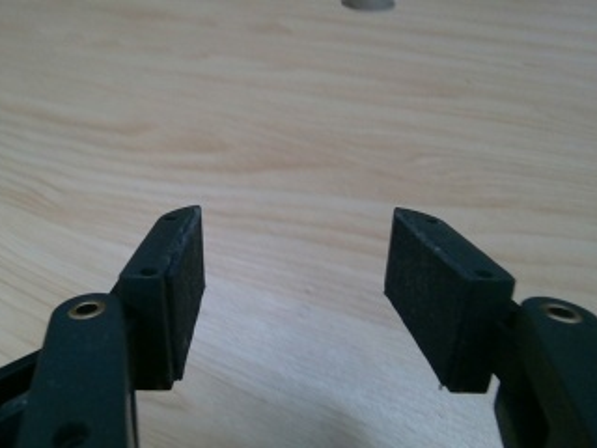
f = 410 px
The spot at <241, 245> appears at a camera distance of 18.0cm.
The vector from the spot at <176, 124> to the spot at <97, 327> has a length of 20.1cm.
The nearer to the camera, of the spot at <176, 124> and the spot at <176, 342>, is the spot at <176, 342>.
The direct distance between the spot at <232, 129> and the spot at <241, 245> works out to 9.0cm.
